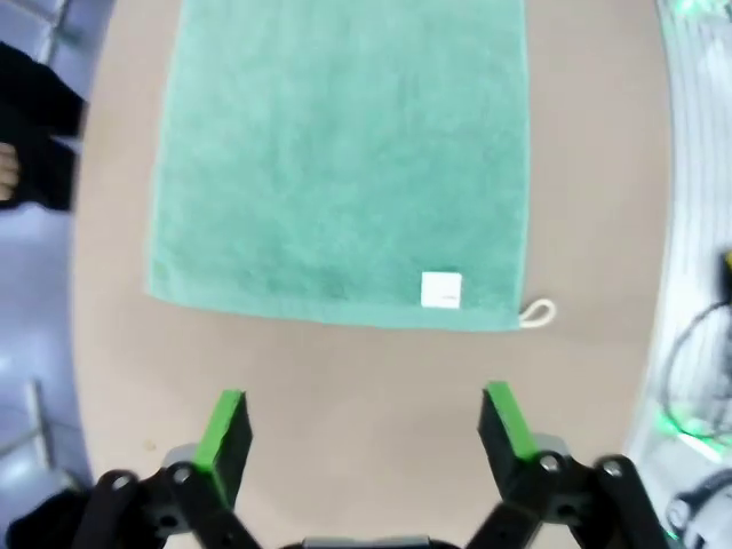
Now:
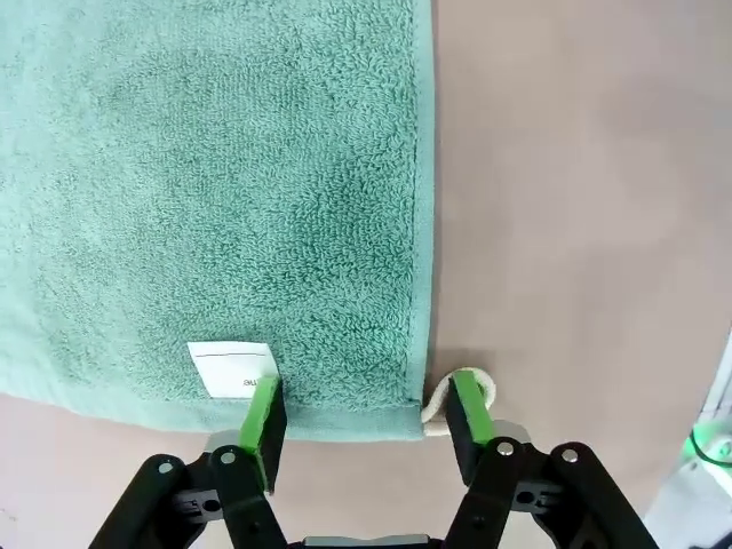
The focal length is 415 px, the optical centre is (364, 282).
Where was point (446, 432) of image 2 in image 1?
[529, 326]
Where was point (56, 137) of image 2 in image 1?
[363, 171]
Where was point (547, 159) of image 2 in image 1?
[569, 210]
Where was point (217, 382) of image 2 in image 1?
[429, 297]
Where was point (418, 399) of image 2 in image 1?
[517, 308]
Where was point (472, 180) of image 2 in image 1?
[542, 216]
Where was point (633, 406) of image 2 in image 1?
[613, 325]
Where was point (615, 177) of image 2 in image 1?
[595, 218]
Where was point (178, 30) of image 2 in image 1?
[435, 141]
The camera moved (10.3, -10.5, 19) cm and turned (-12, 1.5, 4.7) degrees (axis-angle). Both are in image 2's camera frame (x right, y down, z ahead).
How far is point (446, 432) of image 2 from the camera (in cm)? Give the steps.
Same point in image 1: (529, 326)
Lens distortion: too large to triangulate
Depth by eye: about 15.6 cm
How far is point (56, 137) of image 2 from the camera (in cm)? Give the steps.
Same point in image 1: (363, 171)
Lens distortion: too large to triangulate
Depth by eye: about 12.6 cm
